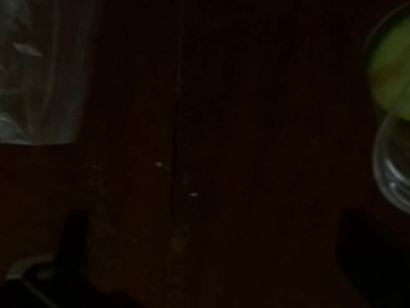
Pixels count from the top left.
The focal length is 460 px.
Pixel 298,34 lies at roughly 28 centimeters from the camera.
distance from pixel 284,160 to pixel 68,2 is roughly 18 centimeters
Measured from the camera, the closer of pixel 284,160 and pixel 40,267 is pixel 40,267.
